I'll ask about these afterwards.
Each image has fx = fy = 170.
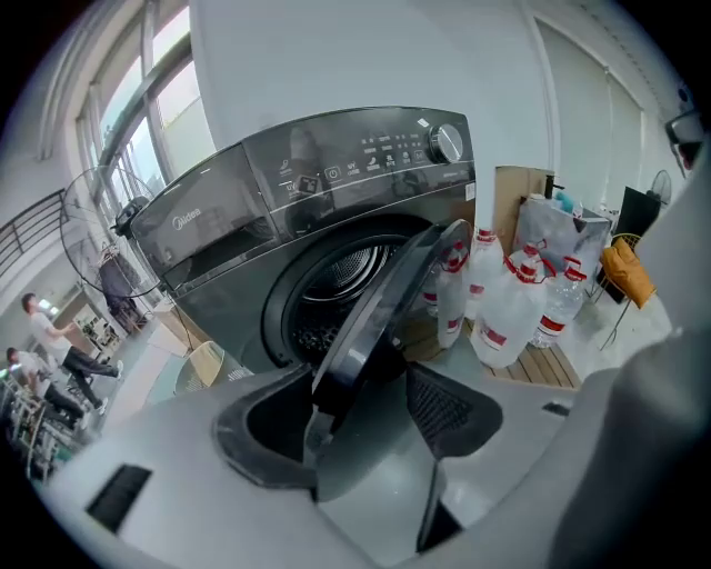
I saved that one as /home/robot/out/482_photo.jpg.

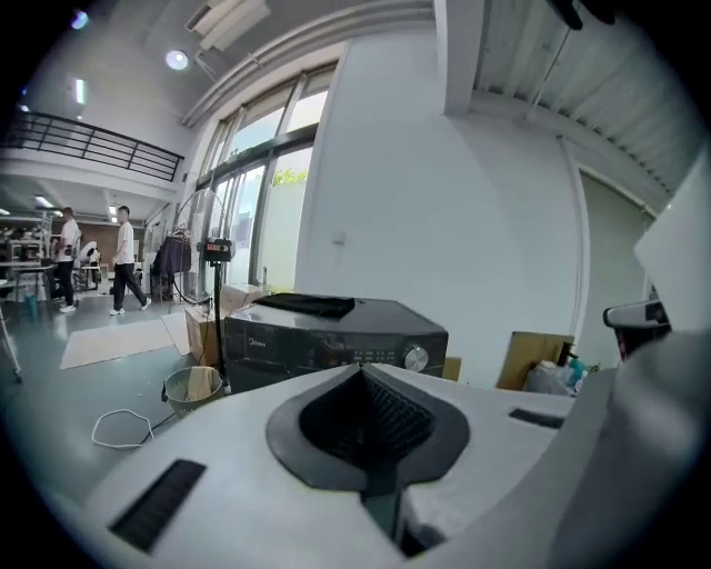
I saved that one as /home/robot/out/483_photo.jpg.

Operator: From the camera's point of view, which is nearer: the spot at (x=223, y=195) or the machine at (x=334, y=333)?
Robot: the machine at (x=334, y=333)
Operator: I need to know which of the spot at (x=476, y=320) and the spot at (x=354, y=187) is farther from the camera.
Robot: the spot at (x=354, y=187)
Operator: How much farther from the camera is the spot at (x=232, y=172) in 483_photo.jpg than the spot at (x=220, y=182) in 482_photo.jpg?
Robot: 76.6 inches
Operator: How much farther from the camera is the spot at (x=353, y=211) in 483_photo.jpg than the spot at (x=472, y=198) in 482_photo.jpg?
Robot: 36.3 inches
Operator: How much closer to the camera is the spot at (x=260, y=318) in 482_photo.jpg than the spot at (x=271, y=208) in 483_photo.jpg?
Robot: 64.5 inches
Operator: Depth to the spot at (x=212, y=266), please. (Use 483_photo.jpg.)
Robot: 36.5 inches
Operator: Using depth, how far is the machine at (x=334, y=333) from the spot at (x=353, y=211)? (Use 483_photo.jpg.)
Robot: 42.1 inches
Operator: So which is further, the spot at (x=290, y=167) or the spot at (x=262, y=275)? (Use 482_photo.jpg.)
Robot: the spot at (x=262, y=275)
